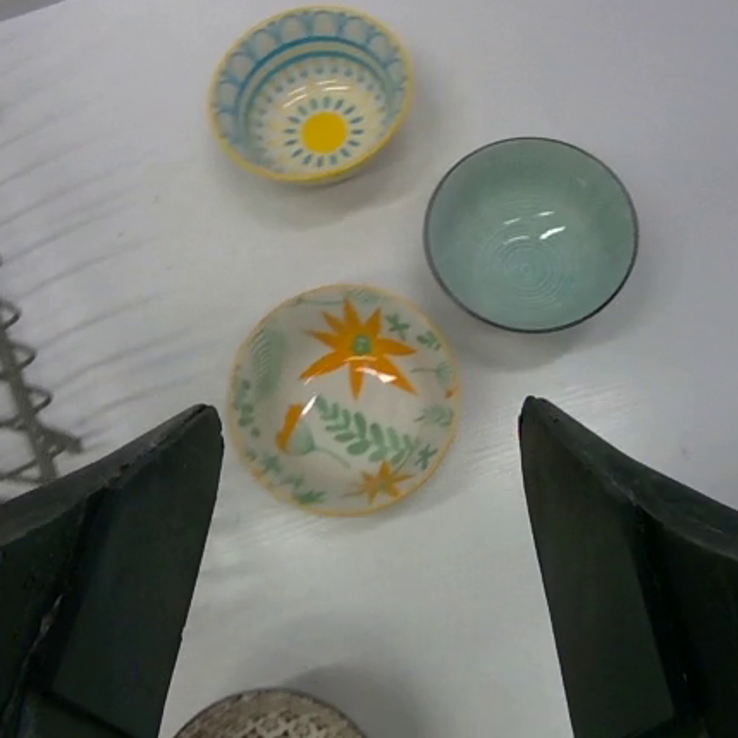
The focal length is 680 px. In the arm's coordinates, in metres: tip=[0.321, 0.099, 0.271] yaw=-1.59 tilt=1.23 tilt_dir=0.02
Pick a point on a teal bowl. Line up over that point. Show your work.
Teal bowl: at (530, 221)
Going straight down, the gripper lands at: (442, 516)
Error right in the image ≈ 0.060 m
Error up in the image ≈ 0.161 m
Image right, in the arm's axes = (cos(yaw), sin(yaw)) = (cos(-1.59), sin(-1.59)) = (-0.019, -1.000)
Image up, in the arm's axes = (-sin(yaw), cos(yaw)) = (1.000, -0.019)
Move = error right × image right + error up × image up = 0.060 × (-0.019, -1.000) + 0.161 × (1.000, -0.019) = (0.160, -0.063) m
Target = tip + move = (0.321, 0.099) + (0.160, -0.063) = (0.481, 0.036) m
Distance to move = √(0.160² + (-0.063)²) = 0.172 m
Lined up already (within 0.02 m)? 0.172 ≥ 0.02, so no
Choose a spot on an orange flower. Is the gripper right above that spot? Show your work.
Orange flower: at (358, 346)
Going straight down, the gripper lands at: (442, 516)
Error right in the image ≈ -0.043 m
Error up in the image ≈ 0.094 m
Image right, in the arm's axes = (cos(yaw), sin(yaw)) = (cos(-1.59), sin(-1.59)) = (-0.019, -1.000)
Image up, in the arm's axes = (-sin(yaw), cos(yaw)) = (1.000, -0.019)
Move = error right × image right + error up × image up = -0.043 × (-0.019, -1.000) + 0.094 × (1.000, -0.019) = (0.095, 0.041) m
Target = tip + move = (0.321, 0.099) + (0.095, 0.041) = (0.416, 0.140) m
Distance to move = √(0.095² + 0.041²) = 0.103 m
Lined up (within 0.02 m)? 0.103 ≥ 0.02, so no
